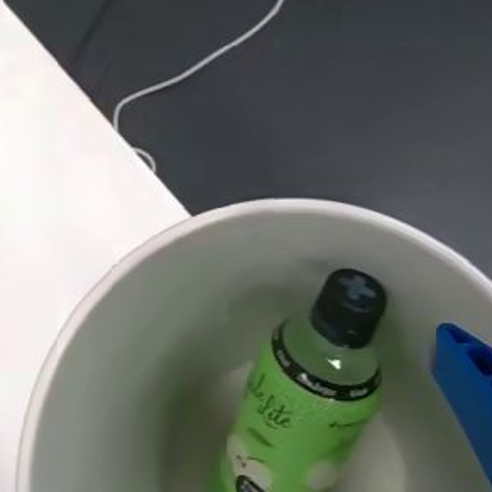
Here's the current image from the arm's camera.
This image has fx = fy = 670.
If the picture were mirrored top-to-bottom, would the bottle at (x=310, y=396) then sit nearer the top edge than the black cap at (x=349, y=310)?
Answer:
yes
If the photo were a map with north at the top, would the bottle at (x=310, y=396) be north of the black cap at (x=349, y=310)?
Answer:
no
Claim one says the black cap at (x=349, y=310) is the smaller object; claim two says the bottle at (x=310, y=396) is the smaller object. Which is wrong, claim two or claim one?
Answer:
claim two
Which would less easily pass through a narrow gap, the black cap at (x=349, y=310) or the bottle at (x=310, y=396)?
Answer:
the bottle
